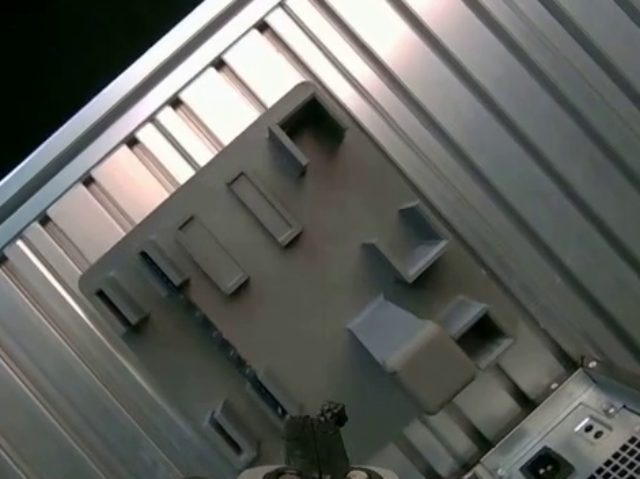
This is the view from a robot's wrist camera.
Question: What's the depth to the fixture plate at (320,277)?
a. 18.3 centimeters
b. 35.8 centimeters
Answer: b. 35.8 centimeters

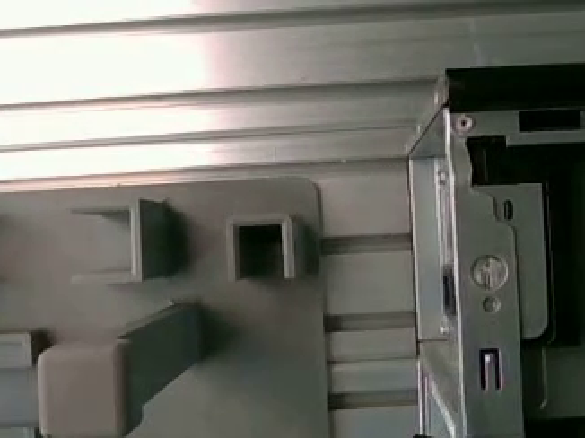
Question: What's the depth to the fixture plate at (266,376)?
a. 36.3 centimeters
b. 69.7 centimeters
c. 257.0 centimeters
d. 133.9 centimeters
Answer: a. 36.3 centimeters

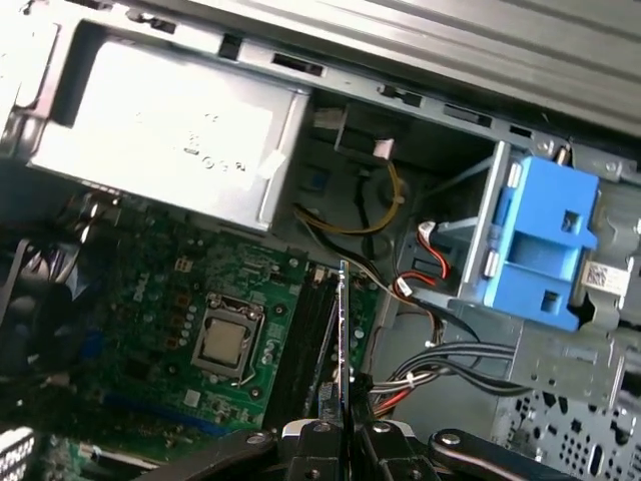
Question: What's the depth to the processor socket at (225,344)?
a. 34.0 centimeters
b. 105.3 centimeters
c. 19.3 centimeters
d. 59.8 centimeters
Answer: a. 34.0 centimeters

